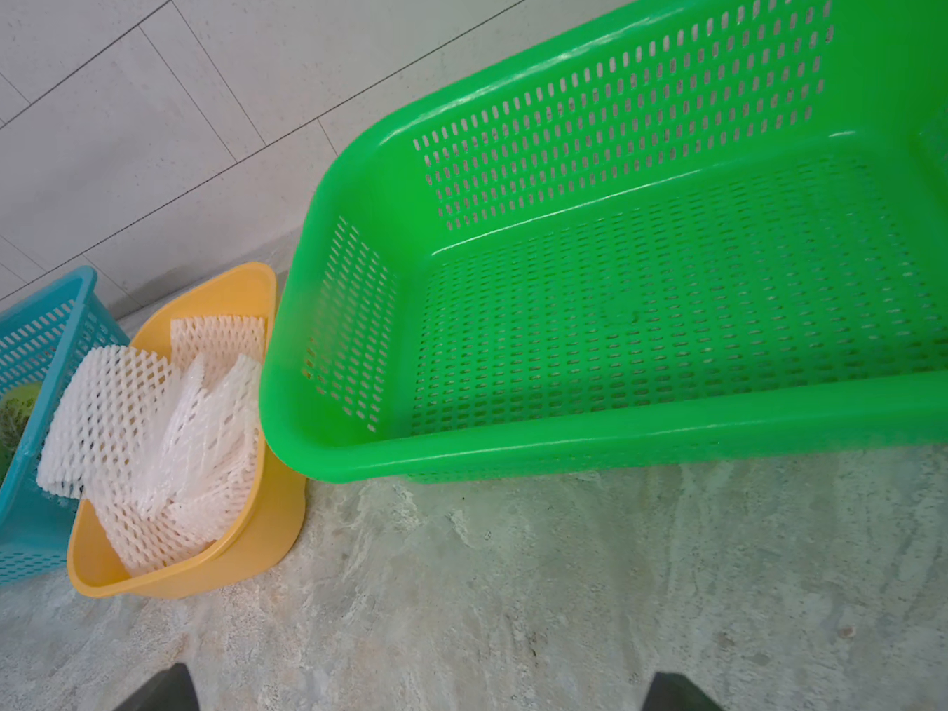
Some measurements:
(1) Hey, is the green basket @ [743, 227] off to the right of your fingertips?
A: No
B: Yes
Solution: B
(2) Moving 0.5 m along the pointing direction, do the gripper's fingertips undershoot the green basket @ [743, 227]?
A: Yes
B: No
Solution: B
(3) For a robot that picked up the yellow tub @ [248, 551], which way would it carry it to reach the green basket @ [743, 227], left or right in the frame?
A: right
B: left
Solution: A
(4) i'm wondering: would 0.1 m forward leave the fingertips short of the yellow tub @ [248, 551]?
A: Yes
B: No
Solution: A
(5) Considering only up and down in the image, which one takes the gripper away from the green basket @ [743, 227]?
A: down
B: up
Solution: A
